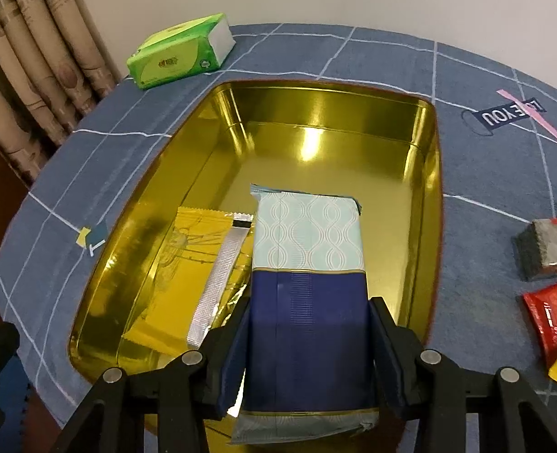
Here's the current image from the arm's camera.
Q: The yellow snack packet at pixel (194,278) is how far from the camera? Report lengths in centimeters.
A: ~15.8 centimeters
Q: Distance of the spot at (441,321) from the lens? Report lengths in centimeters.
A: ~13.8 centimeters
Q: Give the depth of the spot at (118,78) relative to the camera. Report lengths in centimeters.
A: ~70.6 centimeters
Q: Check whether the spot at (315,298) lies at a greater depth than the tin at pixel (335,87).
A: no
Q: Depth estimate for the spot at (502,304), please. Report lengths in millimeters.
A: ~131 millimeters
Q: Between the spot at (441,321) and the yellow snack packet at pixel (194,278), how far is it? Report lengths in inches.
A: ~5.8 inches
